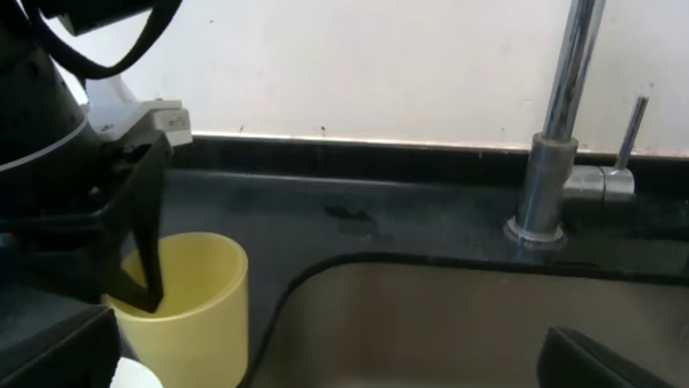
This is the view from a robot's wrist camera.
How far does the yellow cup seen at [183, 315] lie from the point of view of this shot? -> ~213mm
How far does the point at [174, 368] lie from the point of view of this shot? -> ~231mm
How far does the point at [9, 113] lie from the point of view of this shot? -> ~157mm
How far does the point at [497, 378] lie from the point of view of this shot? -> ~332mm
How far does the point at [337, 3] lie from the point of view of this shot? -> ~449mm
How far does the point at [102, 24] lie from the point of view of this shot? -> ~168mm
